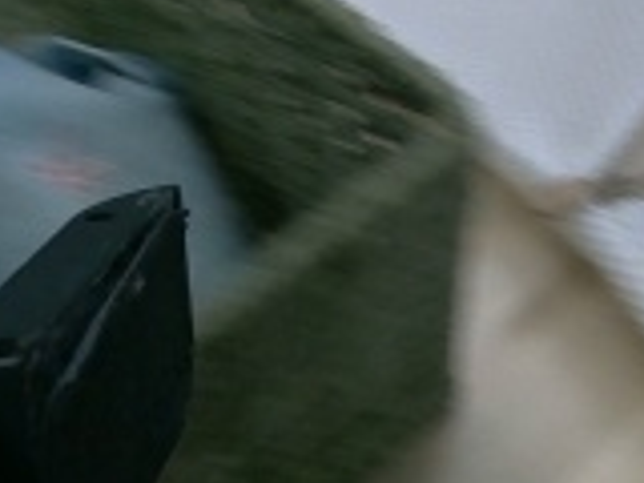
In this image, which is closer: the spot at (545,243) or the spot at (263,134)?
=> The spot at (263,134)
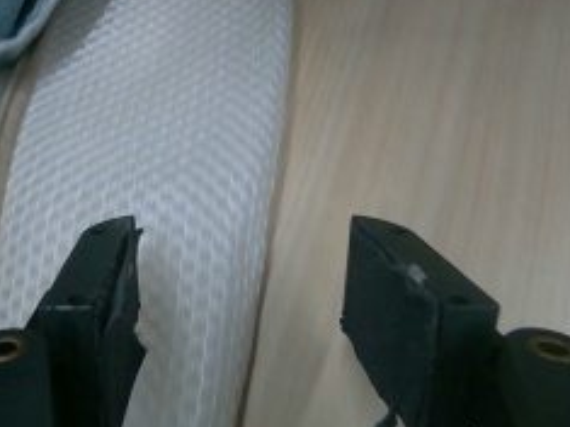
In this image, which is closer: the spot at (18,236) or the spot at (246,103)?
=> The spot at (18,236)
